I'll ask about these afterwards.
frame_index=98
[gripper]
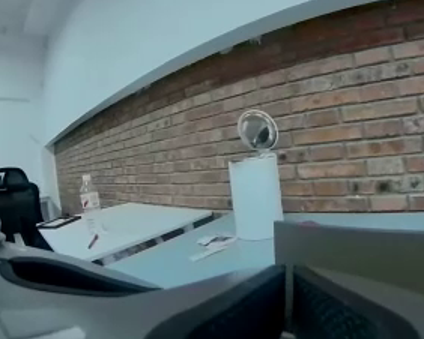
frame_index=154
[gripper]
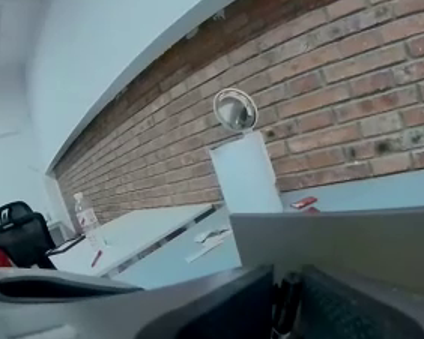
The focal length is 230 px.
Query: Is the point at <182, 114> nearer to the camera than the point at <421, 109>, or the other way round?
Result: The point at <421, 109> is in front.
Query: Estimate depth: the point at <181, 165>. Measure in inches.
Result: 41.4 in from the camera.
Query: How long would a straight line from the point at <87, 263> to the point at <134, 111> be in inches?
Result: The distance is about 30.1 in.
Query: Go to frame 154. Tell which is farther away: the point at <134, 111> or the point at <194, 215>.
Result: The farther one is the point at <134, 111>.
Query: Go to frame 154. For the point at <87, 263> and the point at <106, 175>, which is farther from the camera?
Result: The point at <106, 175>.
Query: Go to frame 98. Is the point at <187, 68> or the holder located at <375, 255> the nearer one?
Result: The holder located at <375, 255> is the nearer one.
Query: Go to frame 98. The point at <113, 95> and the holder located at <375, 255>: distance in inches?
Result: I get 58.3 in.
